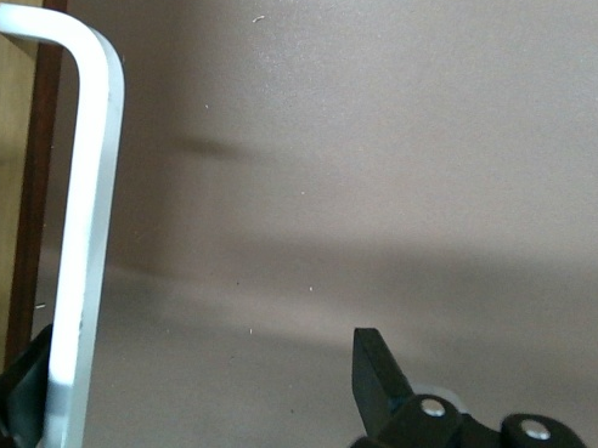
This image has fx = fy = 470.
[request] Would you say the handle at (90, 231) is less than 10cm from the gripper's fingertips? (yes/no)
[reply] Yes.
